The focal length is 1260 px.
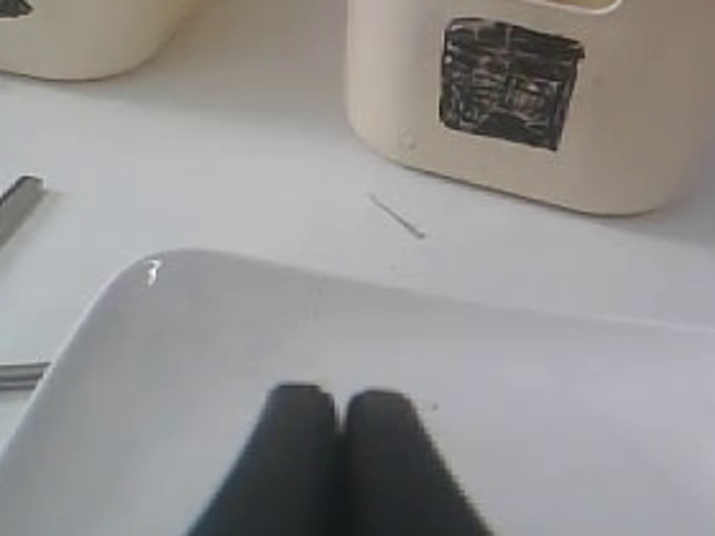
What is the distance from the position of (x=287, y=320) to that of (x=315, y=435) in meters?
0.32

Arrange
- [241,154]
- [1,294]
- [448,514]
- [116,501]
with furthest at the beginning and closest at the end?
[241,154] > [1,294] > [116,501] > [448,514]

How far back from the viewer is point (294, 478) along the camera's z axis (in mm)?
97

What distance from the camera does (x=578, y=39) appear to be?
0.47 meters

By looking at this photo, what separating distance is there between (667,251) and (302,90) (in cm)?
19.5

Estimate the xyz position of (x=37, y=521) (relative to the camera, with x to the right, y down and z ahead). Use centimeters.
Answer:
(-8.8, 6.9, 35.3)

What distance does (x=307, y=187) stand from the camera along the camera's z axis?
52.9 centimetres

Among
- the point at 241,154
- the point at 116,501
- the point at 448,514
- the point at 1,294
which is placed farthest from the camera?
the point at 241,154

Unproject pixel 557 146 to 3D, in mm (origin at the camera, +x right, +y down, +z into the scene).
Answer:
(81, -49, 505)

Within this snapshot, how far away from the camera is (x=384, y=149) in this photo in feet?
1.80

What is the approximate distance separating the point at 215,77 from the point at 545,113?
0.19 m

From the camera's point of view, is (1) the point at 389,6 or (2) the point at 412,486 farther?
(1) the point at 389,6

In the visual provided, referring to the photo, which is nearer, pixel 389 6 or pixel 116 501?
pixel 116 501

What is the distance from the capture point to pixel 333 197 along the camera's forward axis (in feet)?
1.71

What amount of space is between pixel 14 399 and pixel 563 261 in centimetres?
21.3

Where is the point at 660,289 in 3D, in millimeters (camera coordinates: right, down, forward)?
(115, 8, 483)

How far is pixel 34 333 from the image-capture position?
43.5cm

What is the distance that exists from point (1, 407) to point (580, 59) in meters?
0.24

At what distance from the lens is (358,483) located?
9.8 centimetres

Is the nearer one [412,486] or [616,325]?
[412,486]

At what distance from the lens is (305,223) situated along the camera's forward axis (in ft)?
1.65

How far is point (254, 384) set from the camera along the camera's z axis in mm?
412

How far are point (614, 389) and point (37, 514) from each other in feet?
0.59
